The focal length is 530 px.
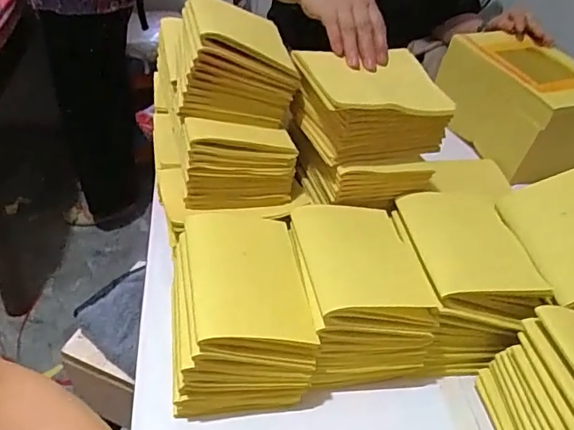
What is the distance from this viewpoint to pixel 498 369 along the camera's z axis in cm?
52.0

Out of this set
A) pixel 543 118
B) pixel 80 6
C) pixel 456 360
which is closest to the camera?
pixel 456 360

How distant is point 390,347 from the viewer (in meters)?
0.50

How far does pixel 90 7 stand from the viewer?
4.413ft

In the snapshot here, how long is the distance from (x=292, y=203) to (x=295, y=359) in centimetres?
19.1

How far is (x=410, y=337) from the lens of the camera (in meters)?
0.50

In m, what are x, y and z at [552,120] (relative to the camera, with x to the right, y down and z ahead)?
(0.385, -0.137, 0.770)

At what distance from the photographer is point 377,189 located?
2.004 ft

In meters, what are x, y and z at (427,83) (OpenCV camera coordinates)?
(0.166, -0.155, 0.623)

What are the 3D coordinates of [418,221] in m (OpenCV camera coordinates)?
(0.163, 0.008, 0.654)

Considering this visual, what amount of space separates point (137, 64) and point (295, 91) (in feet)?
4.90

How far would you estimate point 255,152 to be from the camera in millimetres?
567

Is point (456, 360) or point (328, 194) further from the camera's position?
point (328, 194)

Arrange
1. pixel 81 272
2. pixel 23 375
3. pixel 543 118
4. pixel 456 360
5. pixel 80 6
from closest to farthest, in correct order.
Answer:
pixel 23 375
pixel 456 360
pixel 543 118
pixel 80 6
pixel 81 272

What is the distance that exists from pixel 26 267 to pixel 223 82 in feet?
4.71

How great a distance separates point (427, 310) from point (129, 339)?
1.583 ft

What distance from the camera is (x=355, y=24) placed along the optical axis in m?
0.63

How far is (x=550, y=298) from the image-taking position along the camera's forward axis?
508mm

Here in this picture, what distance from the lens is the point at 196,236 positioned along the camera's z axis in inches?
22.00

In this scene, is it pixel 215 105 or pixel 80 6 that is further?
pixel 80 6

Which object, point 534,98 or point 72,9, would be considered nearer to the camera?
point 534,98

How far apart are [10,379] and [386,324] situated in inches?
12.09

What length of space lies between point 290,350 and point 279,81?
29.0cm
